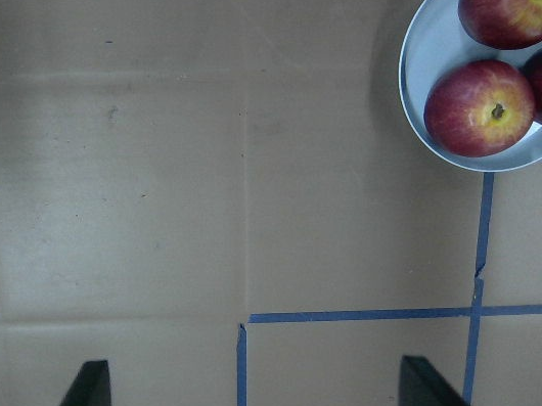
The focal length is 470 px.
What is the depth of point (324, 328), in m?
0.48
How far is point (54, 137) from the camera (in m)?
0.43
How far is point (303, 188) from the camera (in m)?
0.45
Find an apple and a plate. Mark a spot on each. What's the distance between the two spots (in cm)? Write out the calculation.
Apple: pixel (479, 108), depth ≈ 36.8 cm
Plate: pixel (438, 45), depth ≈ 41.8 cm
Difference in the image plane ≈ 6.6 cm
Depth difference = 41.8 − 36.8 = 5.0 cm
Distance = √(difference in the image plane² + depth difference²) = √(6.6² + 5.0²) = 8.3 cm
